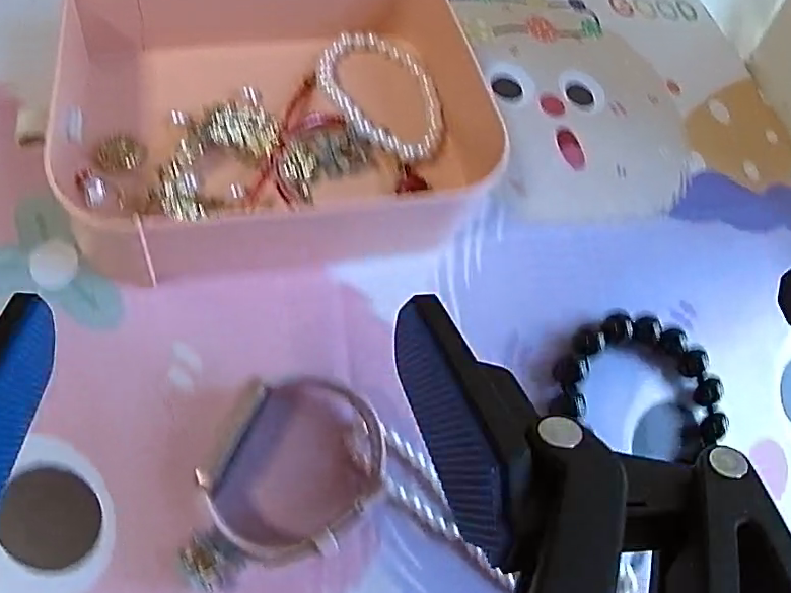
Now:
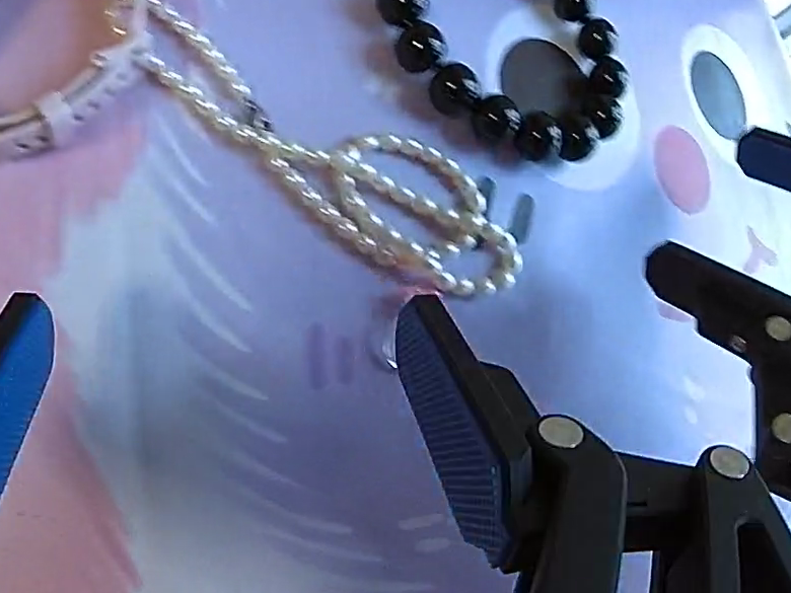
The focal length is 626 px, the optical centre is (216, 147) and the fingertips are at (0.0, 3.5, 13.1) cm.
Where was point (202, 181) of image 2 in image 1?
[419, 565]
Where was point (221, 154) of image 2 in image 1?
[434, 546]
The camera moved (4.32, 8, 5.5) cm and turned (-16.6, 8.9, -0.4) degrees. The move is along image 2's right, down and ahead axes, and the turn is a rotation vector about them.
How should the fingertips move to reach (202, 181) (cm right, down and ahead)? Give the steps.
In image 1: (419, 565)
Lens distortion: too large to triangulate
Depth ~ 16.1 cm
Right of the camera = (x - centre x) * depth / focal length = (202 - 216) * 16.1 / 626 = -0.4 cm
Down from the camera = (y - centre y) * depth / focal length = (181 - 147) * 16.1 / 626 = 0.9 cm
From the fingertips = (right, down, depth) - fingertips = (-0.4, 0.9, 16.1) - (0.0, 3.5, 13.1) = (-0.4, -2.6, 3.0) cm
Between the fingers? no
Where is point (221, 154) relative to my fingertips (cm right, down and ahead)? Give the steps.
In image 1: (434, 546)
Lens distortion: too large to triangulate
Depth ~ 16.4 cm
Right of the camera = (x - centre x) * depth / focal length = (221 - 216) * 16.4 / 626 = 0.1 cm
Down from the camera = (y - centre y) * depth / focal length = (154 - 147) * 16.4 / 626 = 0.2 cm
From the fingertips = (right, down, depth) - fingertips = (0.1, 0.2, 16.4) - (0.0, 3.5, 13.1) = (0.1, -3.3, 3.3) cm
Between the fingers? no
